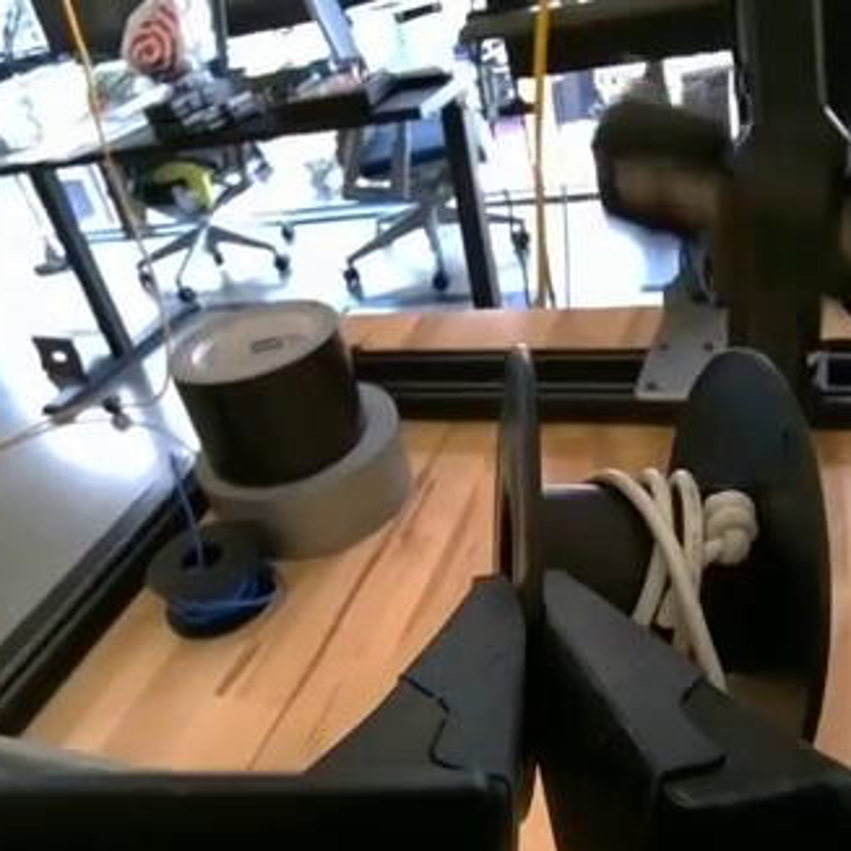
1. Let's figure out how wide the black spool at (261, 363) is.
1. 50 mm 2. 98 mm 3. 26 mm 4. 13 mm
2
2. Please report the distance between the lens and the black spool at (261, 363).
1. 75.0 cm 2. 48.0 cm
2
